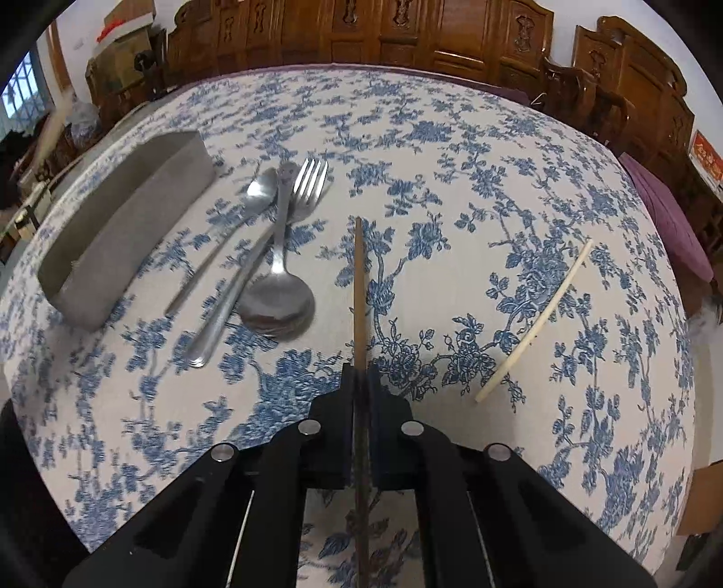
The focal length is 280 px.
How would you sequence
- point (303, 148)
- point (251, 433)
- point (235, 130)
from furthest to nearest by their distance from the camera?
1. point (235, 130)
2. point (303, 148)
3. point (251, 433)

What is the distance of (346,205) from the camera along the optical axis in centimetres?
20.5

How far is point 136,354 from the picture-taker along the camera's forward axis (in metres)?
0.147

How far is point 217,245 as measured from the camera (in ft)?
0.622

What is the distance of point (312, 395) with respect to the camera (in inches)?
5.42

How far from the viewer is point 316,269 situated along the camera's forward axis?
0.576ft

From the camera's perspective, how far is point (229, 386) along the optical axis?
0.140 meters

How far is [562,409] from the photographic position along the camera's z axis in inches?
4.96

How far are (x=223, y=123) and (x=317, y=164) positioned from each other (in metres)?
0.239

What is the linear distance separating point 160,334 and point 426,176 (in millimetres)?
248

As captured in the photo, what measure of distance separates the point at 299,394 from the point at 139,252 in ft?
0.605

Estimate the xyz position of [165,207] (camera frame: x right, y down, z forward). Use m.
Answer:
(-0.170, -0.085, 0.190)

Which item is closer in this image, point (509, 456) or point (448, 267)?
point (509, 456)

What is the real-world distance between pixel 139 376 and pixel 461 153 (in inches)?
13.59

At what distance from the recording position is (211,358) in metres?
0.147

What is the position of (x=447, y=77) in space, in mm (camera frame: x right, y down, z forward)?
(321, -833, 727)

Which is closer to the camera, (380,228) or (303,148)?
(380,228)

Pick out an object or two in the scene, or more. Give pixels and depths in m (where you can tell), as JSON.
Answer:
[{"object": "metal fork", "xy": [242, 272], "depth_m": 0.173}, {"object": "tray", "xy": [122, 226]}, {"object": "brown chopstick", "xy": [359, 281], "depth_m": 0.164}, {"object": "pale chopstick", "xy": [538, 321], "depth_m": 0.151}, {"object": "blue-flowered cloth", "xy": [452, 149], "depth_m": 0.250}]
